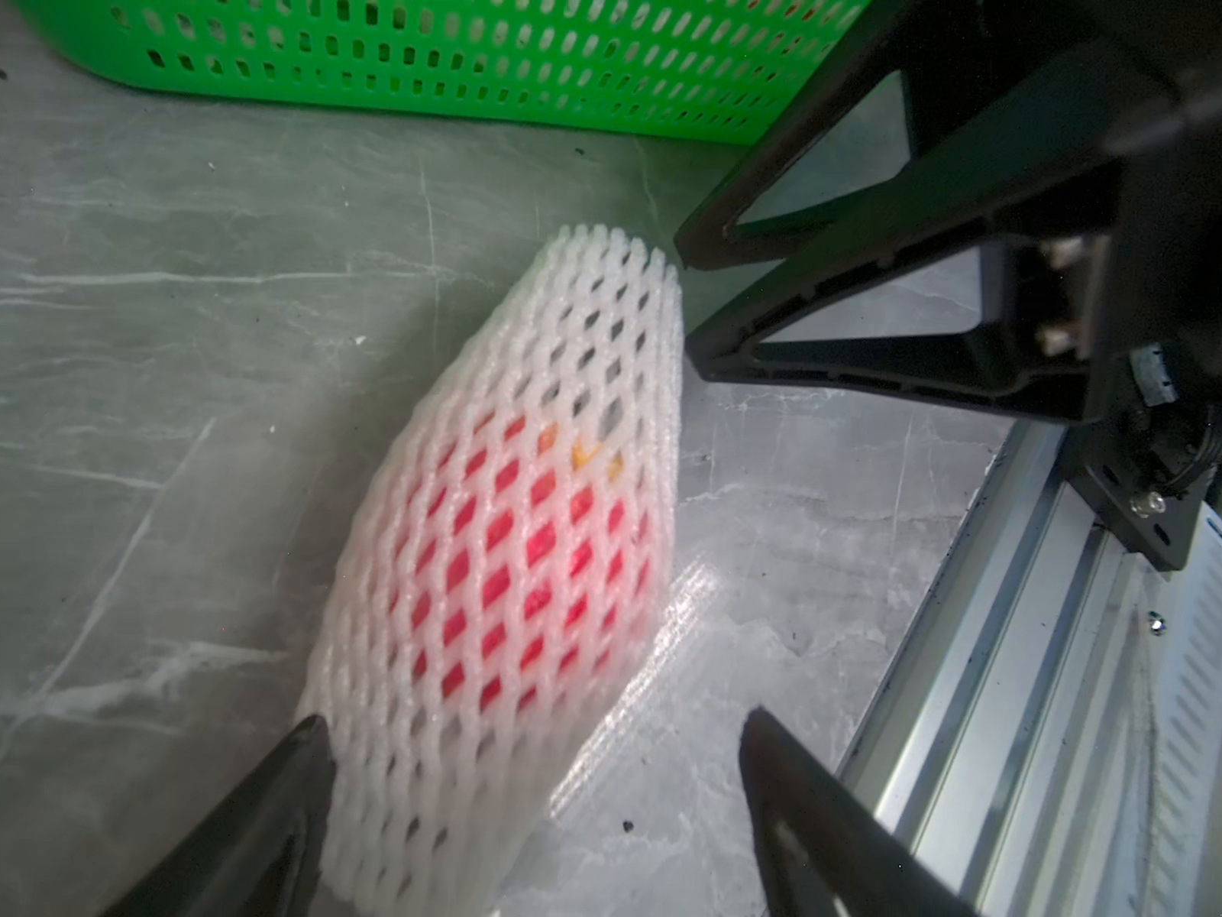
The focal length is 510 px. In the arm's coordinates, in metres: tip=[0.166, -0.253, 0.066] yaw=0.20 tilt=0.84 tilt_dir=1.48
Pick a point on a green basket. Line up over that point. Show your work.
Green basket: pixel (681, 68)
Where the gripper would land: (536, 737)
Error right in the picture ≈ 0.059 m
Error up in the picture ≈ 0.200 m
Picture right, in the arm's axes = (cos(yaw), sin(yaw)) = (cos(0.20), sin(0.20)) = (0.980, 0.199)
Picture up, in the arm's axes = (-sin(yaw), cos(yaw)) = (-0.199, 0.980)
Move = error right × picture right + error up × picture up = 0.059 × (0.980, 0.199) + 0.200 × (-0.199, 0.980) = (0.018, 0.208) m
Target = tip + move = (0.166, -0.253) + (0.018, 0.208) = (0.184, -0.045) m
Length of the move = √(0.018² + 0.208²) = 0.209 m
Already lined up (within 0.02 m)? 0.209 ≥ 0.02, so no
